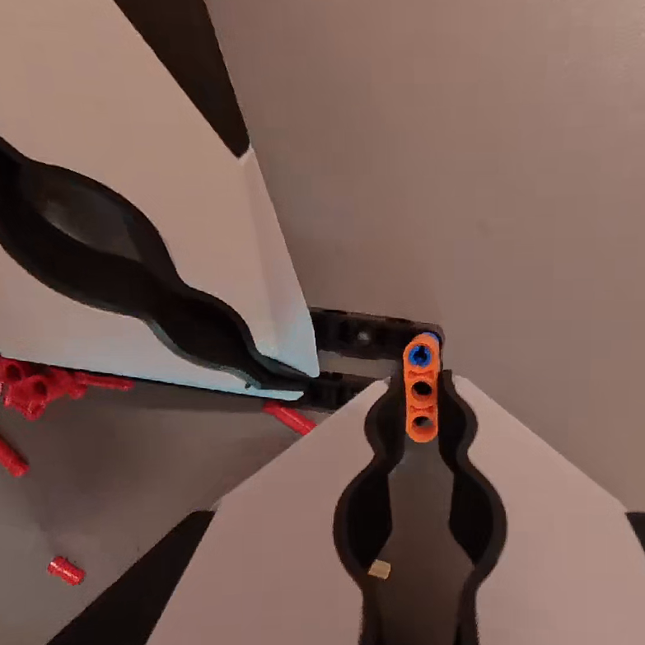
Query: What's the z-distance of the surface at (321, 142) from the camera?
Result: 16.8 centimeters
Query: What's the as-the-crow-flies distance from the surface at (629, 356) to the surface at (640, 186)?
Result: 3.9 centimeters
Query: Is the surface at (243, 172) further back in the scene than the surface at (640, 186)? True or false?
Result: false
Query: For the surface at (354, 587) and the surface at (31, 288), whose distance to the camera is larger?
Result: the surface at (31, 288)
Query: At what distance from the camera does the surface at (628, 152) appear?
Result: 14.9 centimeters
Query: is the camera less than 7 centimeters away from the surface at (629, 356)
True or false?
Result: false
